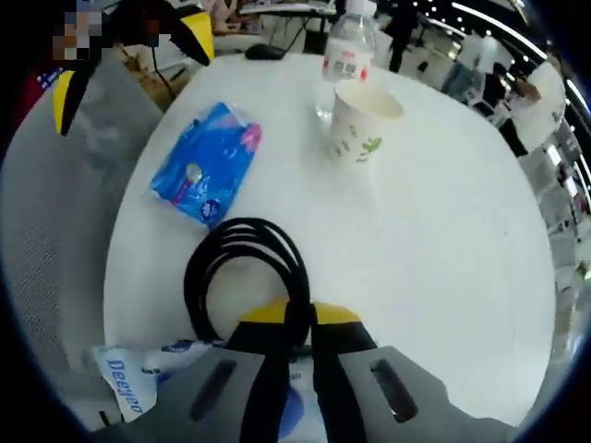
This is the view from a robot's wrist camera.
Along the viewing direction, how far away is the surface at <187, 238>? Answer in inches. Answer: The camera is 6.1 in from the surface at <187, 238>.
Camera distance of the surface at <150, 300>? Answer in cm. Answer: Its depth is about 12.5 cm.
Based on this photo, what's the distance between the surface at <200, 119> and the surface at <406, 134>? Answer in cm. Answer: About 31.7 cm, straight-line.
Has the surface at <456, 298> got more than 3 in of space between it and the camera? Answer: Yes
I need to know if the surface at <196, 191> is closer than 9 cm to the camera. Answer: No
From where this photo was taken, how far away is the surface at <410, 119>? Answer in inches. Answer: 11.4 in, roughly.
